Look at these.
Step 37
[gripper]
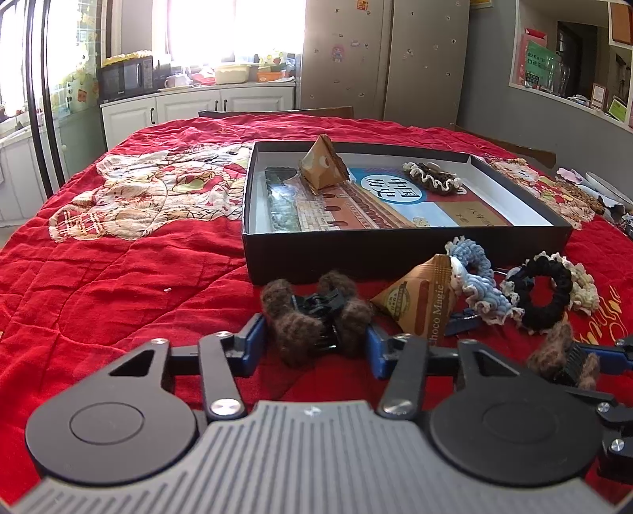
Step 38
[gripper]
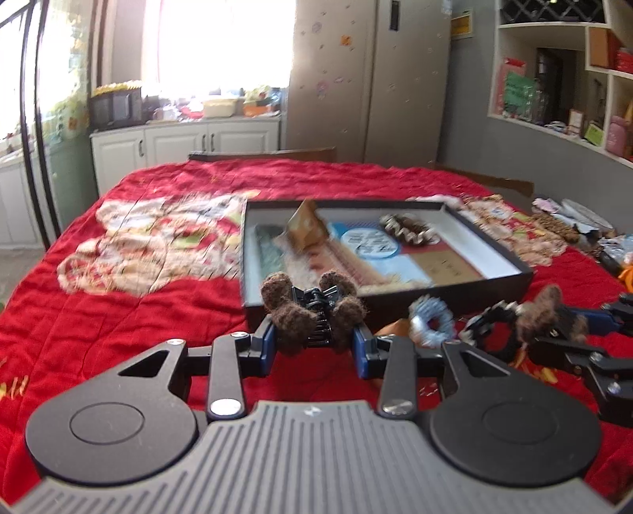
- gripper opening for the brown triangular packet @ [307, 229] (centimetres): 5
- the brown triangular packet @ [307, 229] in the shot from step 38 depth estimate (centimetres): 34
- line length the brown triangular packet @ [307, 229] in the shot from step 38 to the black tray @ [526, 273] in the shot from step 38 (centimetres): 26
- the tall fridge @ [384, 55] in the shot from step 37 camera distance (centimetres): 124
